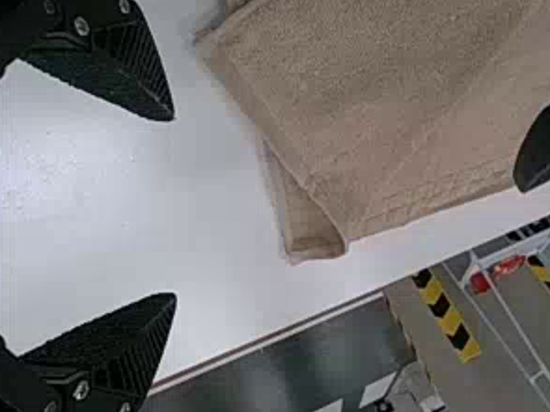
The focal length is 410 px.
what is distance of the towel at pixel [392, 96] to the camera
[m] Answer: Estimated at 0.31 meters.
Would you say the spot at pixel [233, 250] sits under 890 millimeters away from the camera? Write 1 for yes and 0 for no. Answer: 1
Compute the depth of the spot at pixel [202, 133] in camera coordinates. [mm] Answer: The depth is 296 millimeters.
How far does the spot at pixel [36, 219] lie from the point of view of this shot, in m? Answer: The camera is 0.31 meters from the spot at pixel [36, 219].
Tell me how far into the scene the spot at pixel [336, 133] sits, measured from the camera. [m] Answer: It's 0.32 meters away.
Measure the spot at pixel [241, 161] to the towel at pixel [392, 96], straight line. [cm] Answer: approx 13 centimeters
